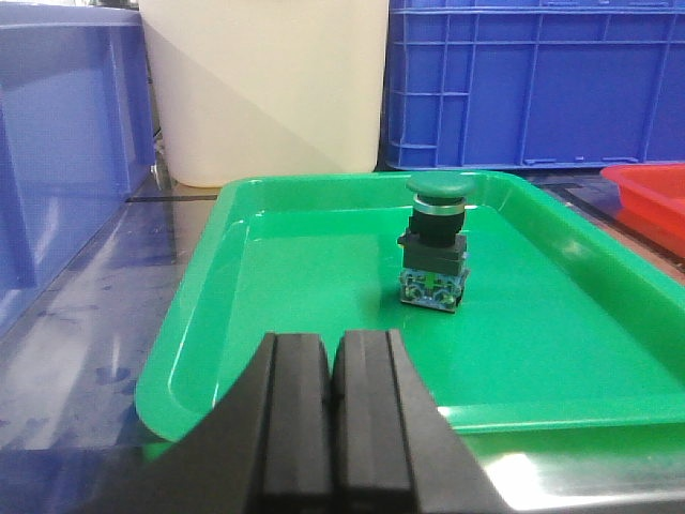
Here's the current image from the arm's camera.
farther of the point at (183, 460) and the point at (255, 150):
the point at (255, 150)
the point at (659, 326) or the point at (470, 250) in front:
the point at (659, 326)
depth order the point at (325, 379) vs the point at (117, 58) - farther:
the point at (117, 58)
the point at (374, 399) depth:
86 millimetres
